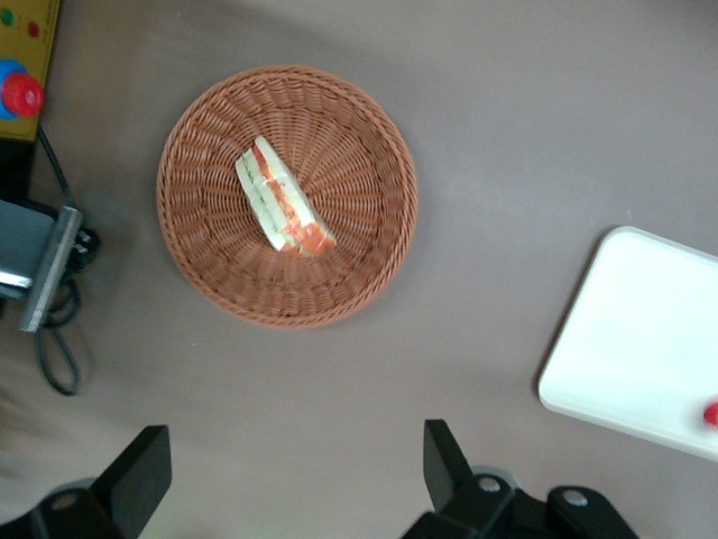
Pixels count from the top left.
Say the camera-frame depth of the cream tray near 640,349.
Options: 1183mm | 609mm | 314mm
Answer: 609mm
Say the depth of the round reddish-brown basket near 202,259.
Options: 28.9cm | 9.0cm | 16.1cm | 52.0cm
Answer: 52.0cm
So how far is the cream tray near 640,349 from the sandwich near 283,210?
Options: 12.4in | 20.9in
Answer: 20.9in
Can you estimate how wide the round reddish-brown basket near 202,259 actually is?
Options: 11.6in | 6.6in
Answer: 11.6in
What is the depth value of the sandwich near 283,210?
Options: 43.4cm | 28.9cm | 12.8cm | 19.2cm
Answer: 43.4cm
